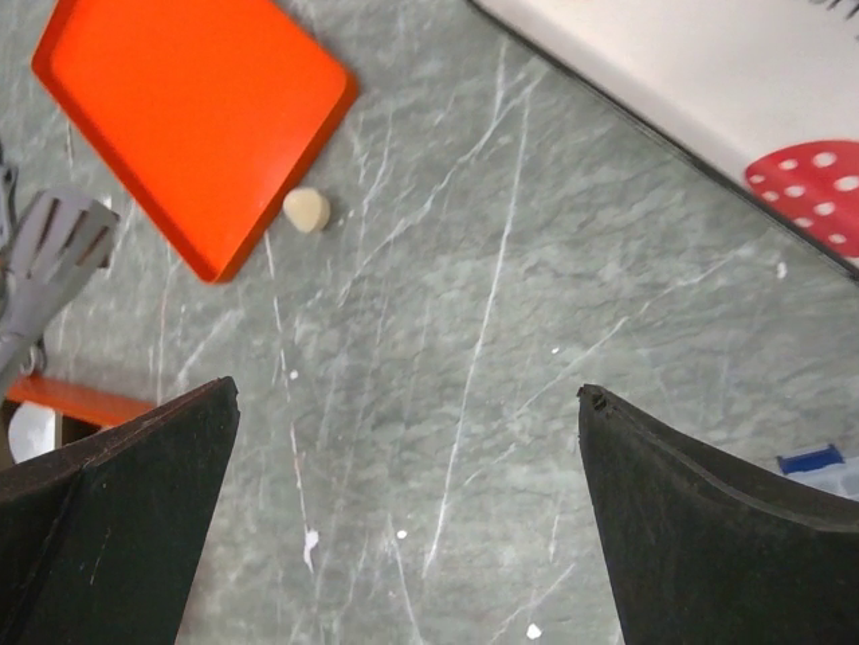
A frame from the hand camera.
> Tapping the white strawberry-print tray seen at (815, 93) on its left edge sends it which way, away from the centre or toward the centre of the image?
away from the centre
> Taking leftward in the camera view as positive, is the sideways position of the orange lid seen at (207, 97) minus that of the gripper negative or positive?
positive
